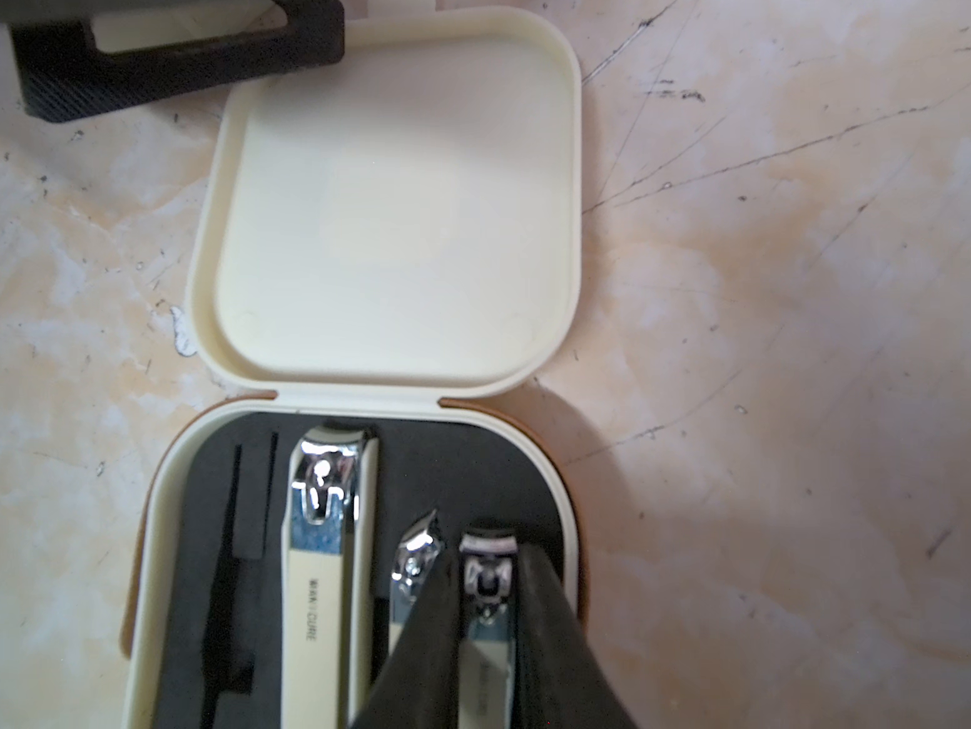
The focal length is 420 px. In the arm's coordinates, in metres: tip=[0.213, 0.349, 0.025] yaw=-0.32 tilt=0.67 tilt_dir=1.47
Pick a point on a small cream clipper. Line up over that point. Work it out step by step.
Small cream clipper: pixel (487, 602)
Spot straight below the gripper: (481, 589)
Error right in the picture ≈ 0.002 m
Error up in the picture ≈ 0.000 m
Picture right, in the arm's axes = (cos(yaw), sin(yaw)) = (cos(-0.32), sin(-0.32)) = (0.949, -0.315)
Picture up, in the arm's axes = (-sin(yaw), cos(yaw)) = (0.315, 0.949)
Move = error right * picture right + error up * picture up = 0.002 * (0.949, -0.315) + 0.000 * (0.315, 0.949) = (0.002, -0.001) m
Target = tip + move = (0.213, 0.349) + (0.002, -0.001) = (0.215, 0.348) m
Distance to move = sqrt(0.002^2 + (-0.001)^2) = 0.002 m
Lined up to begin with (within 0.02 m)? 0.002 < 0.02, so yes
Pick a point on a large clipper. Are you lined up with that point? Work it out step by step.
Large clipper: pixel (328, 562)
Spot straight below the gripper: (481, 589)
Error right in the picture ≈ -0.040 m
Error up in the picture ≈ 0.003 m
Picture right, in the arm's axes = (cos(yaw), sin(yaw)) = (cos(-0.32), sin(-0.32)) = (0.949, -0.315)
Picture up, in the arm's axes = (-sin(yaw), cos(yaw)) = (0.315, 0.949)
Move = error right * picture right + error up * picture up = -0.040 * (0.949, -0.315) + 0.003 * (0.315, 0.949) = (-0.037, 0.015) m
Target = tip + move = (0.213, 0.349) + (-0.037, 0.015) = (0.176, 0.364) m
Distance to move = sqrt((-0.037)^2 + 0.015^2) = 0.040 m
Lined up (within 0.02 m)? 0.040 >= 0.02, so no
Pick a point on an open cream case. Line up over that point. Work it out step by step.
Open cream case: pixel (392, 206)
Spot straight below the gripper: (481, 589)
Error right in the picture ≈ -0.030 m
Error up in the picture ≈ 0.093 m
Picture right, in the arm's axes = (cos(yaw), sin(yaw)) = (cos(-0.32), sin(-0.32)) = (0.949, -0.315)
Picture up, in the arm's axes = (-sin(yaw), cos(yaw)) = (0.315, 0.949)
Move = error right * picture right + error up * picture up = -0.030 * (0.949, -0.315) + 0.093 * (0.315, 0.949) = (0.001, 0.098) m
Target = tip + move = (0.213, 0.349) + (0.001, 0.098) = (0.214, 0.447) m
Distance to move = sqrt(0.001^2 + 0.098^2) = 0.098 m
Lined up to begin with (within 0.02 m)? 0.098 >= 0.02, so no
